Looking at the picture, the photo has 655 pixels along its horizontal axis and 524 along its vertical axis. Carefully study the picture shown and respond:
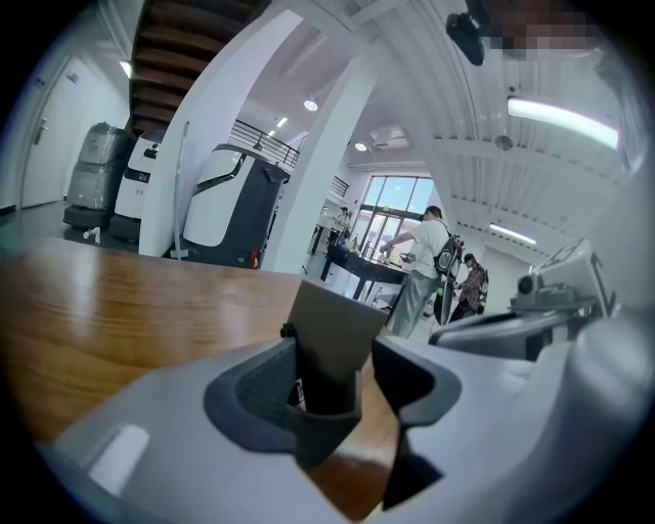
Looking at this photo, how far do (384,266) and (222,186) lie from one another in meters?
1.361

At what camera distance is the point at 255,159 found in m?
0.971

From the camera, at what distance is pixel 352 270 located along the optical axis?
1.167 meters

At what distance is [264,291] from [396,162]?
6.437 m

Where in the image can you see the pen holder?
[334,326]

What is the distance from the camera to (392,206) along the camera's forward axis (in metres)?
5.701

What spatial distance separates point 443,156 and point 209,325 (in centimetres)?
312.8

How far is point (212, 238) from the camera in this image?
3.249ft

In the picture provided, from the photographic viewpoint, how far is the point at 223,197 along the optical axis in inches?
37.27

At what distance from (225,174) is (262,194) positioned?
0.316m

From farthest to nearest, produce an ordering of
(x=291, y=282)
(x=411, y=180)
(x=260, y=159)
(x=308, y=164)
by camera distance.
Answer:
(x=411, y=180)
(x=260, y=159)
(x=308, y=164)
(x=291, y=282)

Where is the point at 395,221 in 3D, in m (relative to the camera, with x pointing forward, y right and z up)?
(5.575, 2.522, 1.555)

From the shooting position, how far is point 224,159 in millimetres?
862

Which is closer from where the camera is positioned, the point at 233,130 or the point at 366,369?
the point at 366,369

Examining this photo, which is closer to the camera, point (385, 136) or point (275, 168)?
point (275, 168)

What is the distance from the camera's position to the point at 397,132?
12.600ft

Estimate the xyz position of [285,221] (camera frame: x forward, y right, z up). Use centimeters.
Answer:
(90.3, -27.3, 24.6)

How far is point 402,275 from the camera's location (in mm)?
1431
